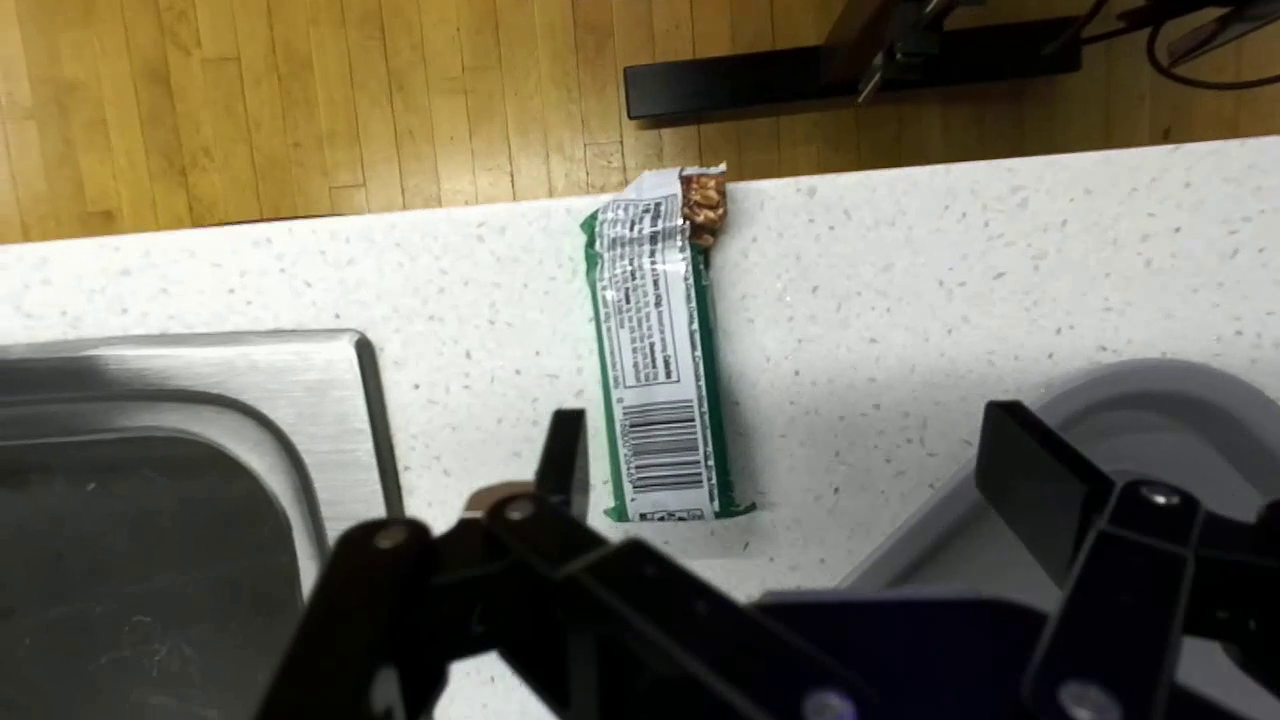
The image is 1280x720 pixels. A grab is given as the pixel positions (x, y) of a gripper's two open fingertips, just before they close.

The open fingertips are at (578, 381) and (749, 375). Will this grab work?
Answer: Yes

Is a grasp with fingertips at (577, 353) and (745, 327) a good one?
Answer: Yes

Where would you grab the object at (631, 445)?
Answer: [[574, 349], [747, 340]]

